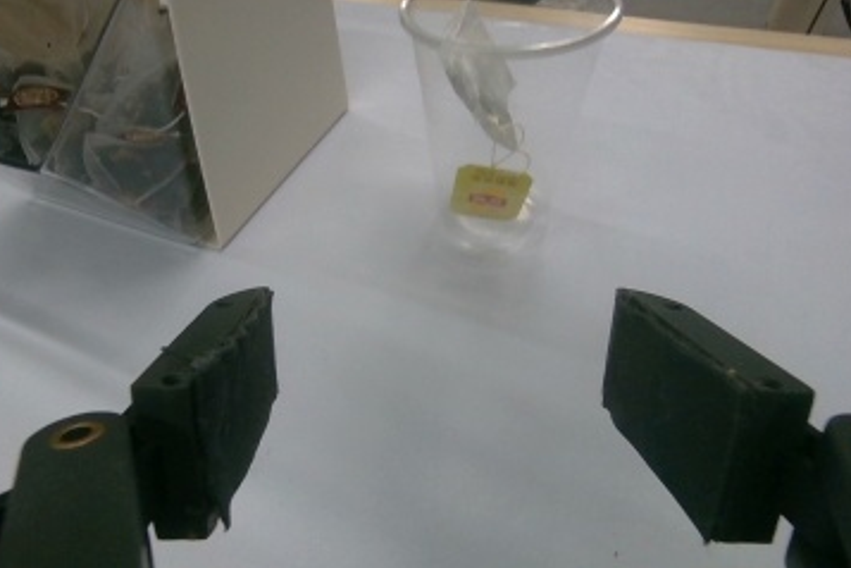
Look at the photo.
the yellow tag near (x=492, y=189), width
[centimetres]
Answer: 2.7cm
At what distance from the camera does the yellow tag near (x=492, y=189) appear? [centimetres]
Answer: 19.6cm
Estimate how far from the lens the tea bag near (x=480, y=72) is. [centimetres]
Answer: 15.7cm
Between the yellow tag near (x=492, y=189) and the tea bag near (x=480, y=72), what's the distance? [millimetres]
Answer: 49mm
